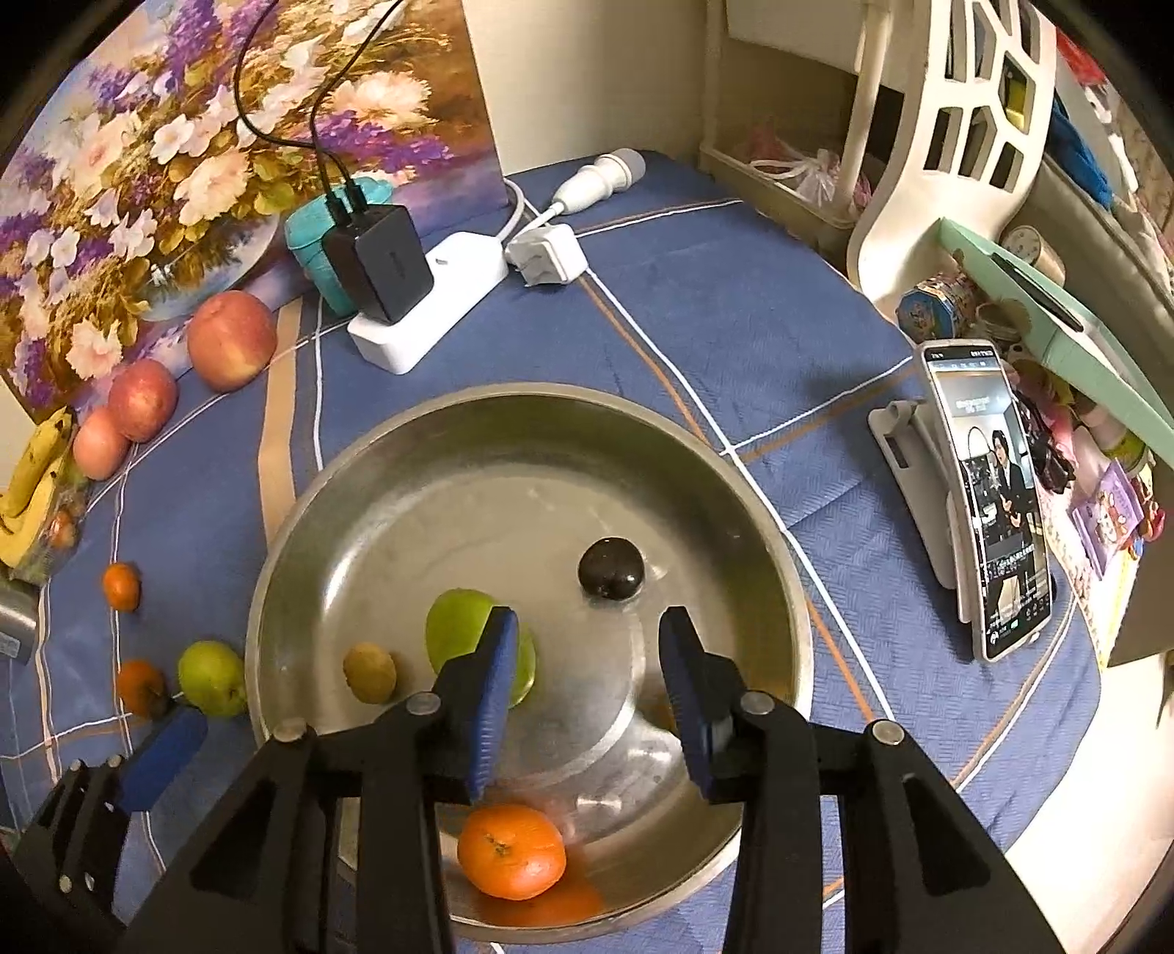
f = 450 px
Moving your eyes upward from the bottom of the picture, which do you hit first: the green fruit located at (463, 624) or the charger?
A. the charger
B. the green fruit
B
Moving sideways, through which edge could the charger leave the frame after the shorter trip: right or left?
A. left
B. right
A
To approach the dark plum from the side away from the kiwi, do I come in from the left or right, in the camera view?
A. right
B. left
A
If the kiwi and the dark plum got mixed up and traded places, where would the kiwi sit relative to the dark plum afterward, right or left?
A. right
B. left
A
